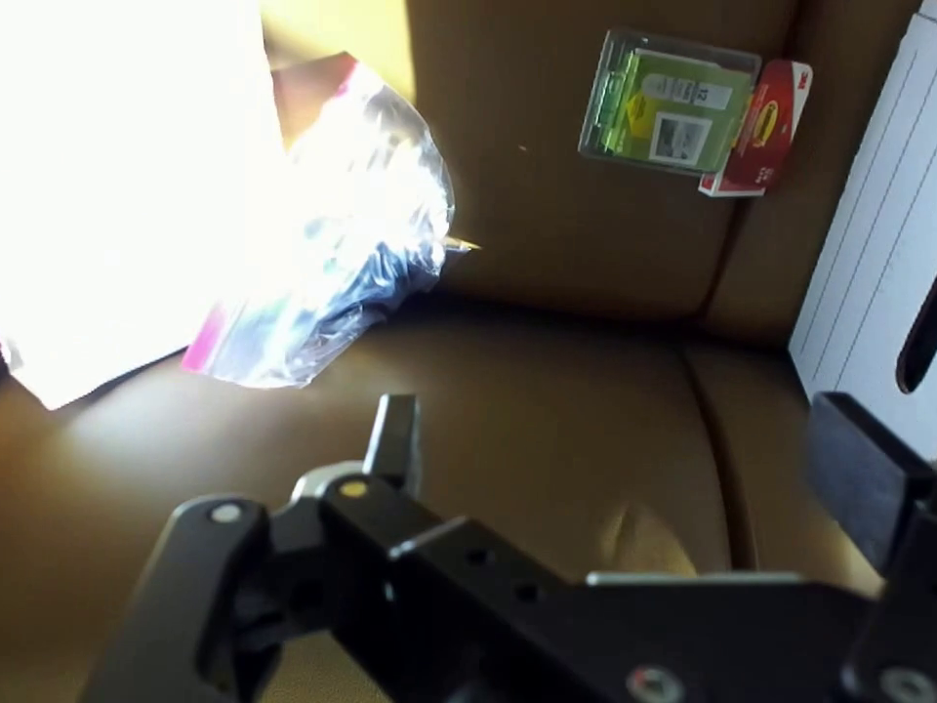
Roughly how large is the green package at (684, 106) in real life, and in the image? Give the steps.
Real span ≈ 12.4 cm
Opposite edges: (590, 89), (744, 118)
Span in the image = √((744 − 590)² + (118 − 89)²) = 157 px
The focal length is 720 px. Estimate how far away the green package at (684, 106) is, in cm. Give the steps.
Depth = focal length × real span ÷ span in the image = 720 × 12.4 ÷ 157 = 56.9 cm
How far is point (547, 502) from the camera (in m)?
0.512
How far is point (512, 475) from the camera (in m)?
0.524
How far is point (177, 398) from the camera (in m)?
0.531
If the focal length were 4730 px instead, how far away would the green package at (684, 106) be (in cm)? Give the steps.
Depth = focal length × real span ÷ span in the image = 4730 × 12.4 ÷ 157 = 373.6 cm
